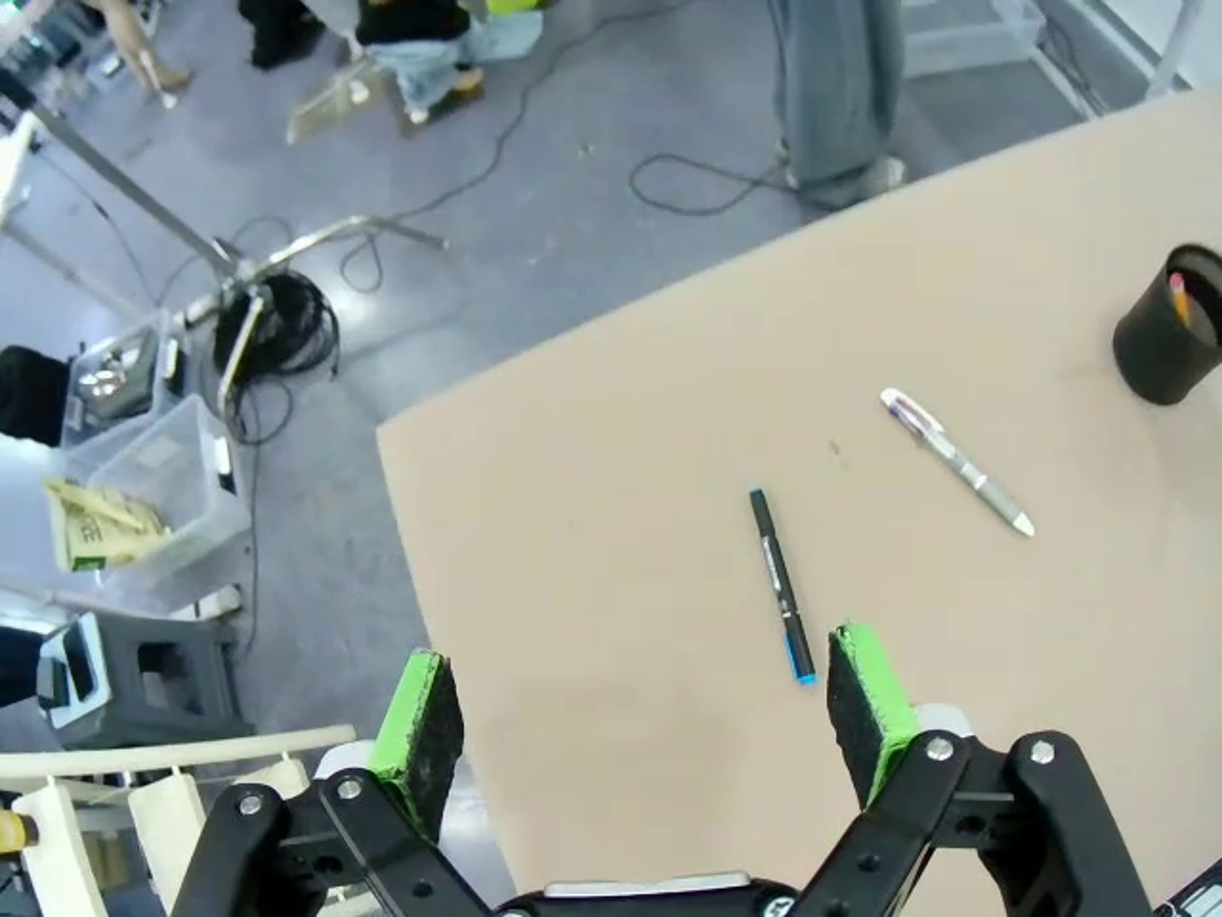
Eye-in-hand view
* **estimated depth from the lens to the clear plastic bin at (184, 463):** 173.3 cm
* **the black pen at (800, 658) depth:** 41.7 cm
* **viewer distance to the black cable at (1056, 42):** 151.7 cm
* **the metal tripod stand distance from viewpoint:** 158.2 cm
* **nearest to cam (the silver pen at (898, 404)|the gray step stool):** the silver pen
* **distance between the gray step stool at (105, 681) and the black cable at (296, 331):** 105.3 cm
